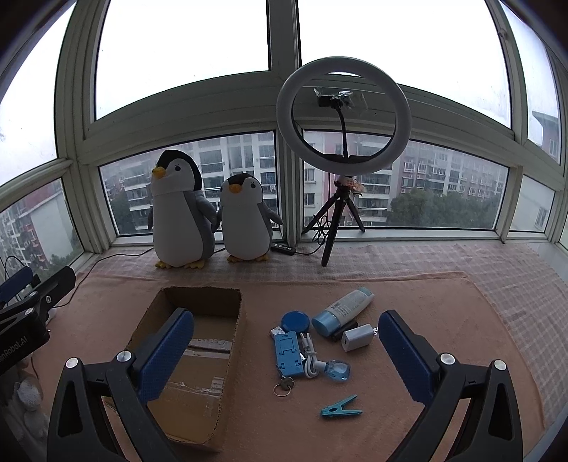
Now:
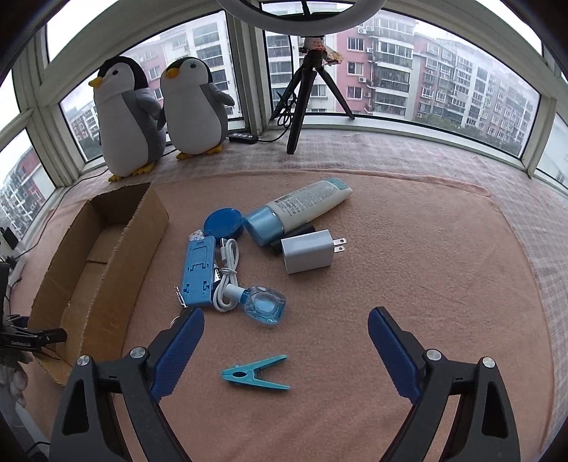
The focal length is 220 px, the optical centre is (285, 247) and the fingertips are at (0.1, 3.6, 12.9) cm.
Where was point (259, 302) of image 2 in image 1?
[336, 368]
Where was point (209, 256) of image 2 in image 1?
[295, 345]
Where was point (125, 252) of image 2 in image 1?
[237, 344]
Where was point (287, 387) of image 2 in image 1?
[362, 411]
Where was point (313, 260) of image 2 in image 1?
[362, 342]
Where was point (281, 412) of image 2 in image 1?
[359, 428]
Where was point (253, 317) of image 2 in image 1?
[333, 377]
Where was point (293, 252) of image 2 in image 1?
[352, 338]
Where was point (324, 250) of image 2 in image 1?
[369, 335]
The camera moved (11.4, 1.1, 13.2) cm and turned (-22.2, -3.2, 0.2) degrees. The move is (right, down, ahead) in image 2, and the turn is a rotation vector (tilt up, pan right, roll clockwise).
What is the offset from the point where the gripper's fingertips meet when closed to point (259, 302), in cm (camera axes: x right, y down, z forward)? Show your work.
In image 1: (336, 368)
Lens distortion: too large to triangulate
Depth: about 18.6 cm
Right of the camera: about -2.2 cm
Down from the camera: about 4.8 cm
Offset = (right, down, depth) - fingertips = (-2.2, 4.8, 18.6) - (0.1, 3.6, 12.9) = (-2.3, 1.2, 5.7) cm
Is that point where the fingertips would close? no
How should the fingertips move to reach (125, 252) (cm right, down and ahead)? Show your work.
In image 1: (237, 344)
Lens distortion: too large to triangulate
Depth: about 18.8 cm
Right of the camera: about -16.9 cm
Down from the camera: about 0.6 cm
Offset = (right, down, depth) - fingertips = (-16.9, 0.6, 18.8) - (0.1, 3.6, 12.9) = (-17.0, -3.0, 5.9) cm
Is that point where the fingertips would close? no
